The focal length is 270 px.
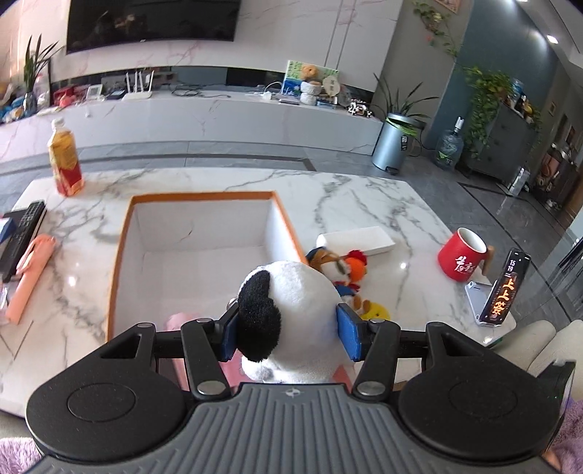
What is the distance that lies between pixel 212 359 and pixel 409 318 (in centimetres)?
42.6

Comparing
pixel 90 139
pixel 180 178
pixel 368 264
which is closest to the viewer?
pixel 368 264

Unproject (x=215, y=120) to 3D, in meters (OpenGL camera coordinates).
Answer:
(-0.492, 0.797, -1.583)

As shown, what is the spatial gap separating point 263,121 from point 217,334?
1802mm

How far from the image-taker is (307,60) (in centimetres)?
164.6

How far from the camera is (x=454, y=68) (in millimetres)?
1797

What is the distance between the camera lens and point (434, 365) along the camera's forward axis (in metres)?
0.07

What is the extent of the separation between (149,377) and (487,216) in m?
2.49

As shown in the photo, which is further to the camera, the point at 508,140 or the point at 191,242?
the point at 508,140

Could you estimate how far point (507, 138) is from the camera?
2178 millimetres

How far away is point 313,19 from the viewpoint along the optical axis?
4.637 ft

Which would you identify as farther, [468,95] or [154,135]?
[468,95]

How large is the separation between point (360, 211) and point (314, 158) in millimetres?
1239

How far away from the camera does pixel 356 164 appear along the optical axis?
1.87 m

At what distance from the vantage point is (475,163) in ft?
7.69

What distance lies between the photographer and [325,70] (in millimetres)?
1700

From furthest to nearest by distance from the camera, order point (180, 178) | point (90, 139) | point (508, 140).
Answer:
point (508, 140), point (90, 139), point (180, 178)

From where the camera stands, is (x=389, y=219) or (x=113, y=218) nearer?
(x=113, y=218)

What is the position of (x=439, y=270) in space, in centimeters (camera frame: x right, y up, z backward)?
(32.3, -5.9, -53.3)

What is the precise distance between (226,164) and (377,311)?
1325mm

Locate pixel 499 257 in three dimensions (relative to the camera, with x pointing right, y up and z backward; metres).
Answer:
(1.407, -0.092, -1.449)

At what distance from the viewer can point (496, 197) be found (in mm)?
2381

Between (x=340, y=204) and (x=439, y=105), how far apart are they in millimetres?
2313
